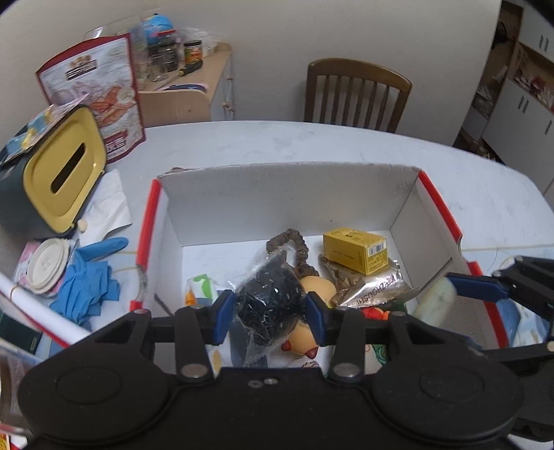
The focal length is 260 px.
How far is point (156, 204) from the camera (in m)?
0.203
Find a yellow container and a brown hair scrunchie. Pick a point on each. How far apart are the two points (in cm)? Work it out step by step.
Yellow container: at (360, 250), depth ~ 23.0 cm
Brown hair scrunchie: at (303, 269), depth ~ 24.5 cm
Gap across the image ~ 5.5 cm
Depth gap = 24.5 - 23.0 = 1.5 cm
Straight-line distance = sqrt(gap across the image**2 + depth gap**2) = sqrt(5.5**2 + 1.5**2) = 5.7 cm
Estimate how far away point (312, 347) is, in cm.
20.2
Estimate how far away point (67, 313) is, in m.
0.211
